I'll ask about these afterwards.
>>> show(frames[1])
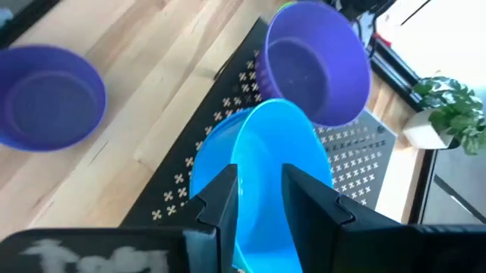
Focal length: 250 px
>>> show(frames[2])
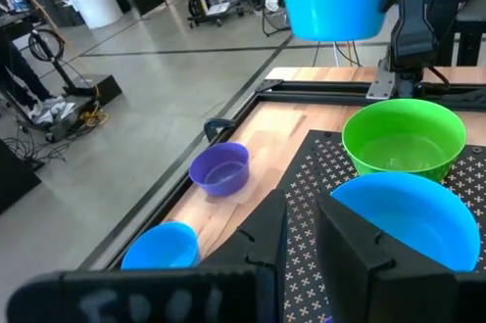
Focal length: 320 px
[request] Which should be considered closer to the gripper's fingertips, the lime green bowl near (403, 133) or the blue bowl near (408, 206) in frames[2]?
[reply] The blue bowl.
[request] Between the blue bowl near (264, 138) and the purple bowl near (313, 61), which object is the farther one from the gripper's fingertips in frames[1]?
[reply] The purple bowl.
